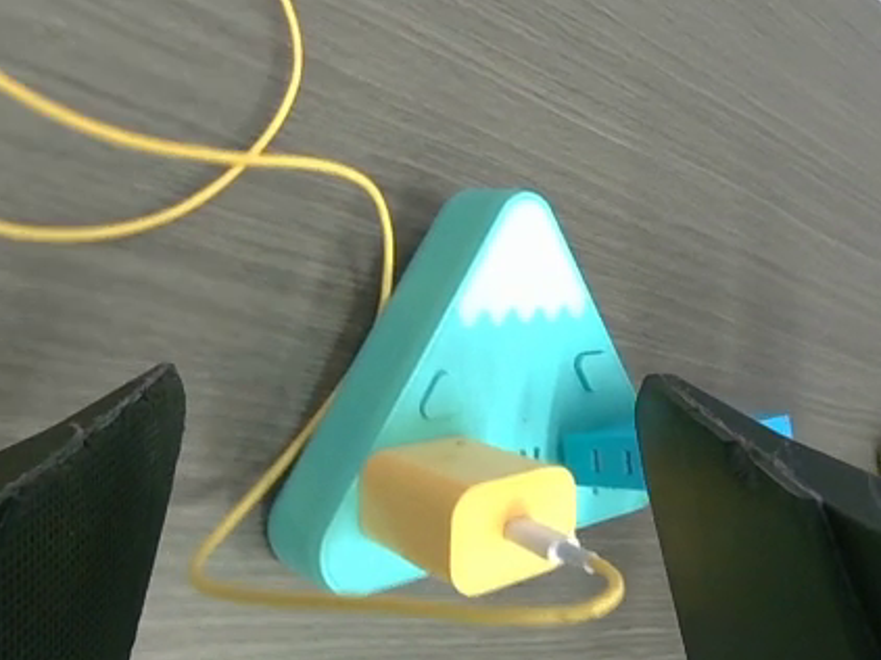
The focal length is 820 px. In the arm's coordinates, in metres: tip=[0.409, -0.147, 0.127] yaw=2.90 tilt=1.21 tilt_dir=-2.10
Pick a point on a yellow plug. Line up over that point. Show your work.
Yellow plug: at (483, 514)
Going straight down, the gripper lands at: (187, 422)
Offset right in the picture ≈ 0.045 m
Offset up in the picture ≈ -0.024 m
Picture right, in the arm's axes = (cos(yaw), sin(yaw)) = (cos(2.90), sin(2.90)) = (-0.971, 0.239)
Picture up, in the arm's axes = (-sin(yaw), cos(yaw)) = (-0.239, -0.971)
Move = offset right · picture right + offset up · picture up = 0.045 · (-0.971, 0.239) + (-0.024) · (-0.239, -0.971) = (-0.038, 0.034) m
Target = tip + move = (0.409, -0.147) + (-0.038, 0.034) = (0.371, -0.113) m
Distance to move = √((-0.038)² + 0.034²) = 0.051 m
Already lined up (within 0.02 m)? 0.051 ≥ 0.02, so no
